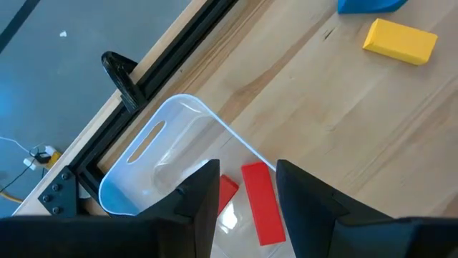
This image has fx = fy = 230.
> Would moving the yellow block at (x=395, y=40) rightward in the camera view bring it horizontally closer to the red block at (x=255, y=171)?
No
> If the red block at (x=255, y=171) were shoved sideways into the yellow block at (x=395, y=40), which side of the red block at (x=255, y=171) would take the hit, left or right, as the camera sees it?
Right
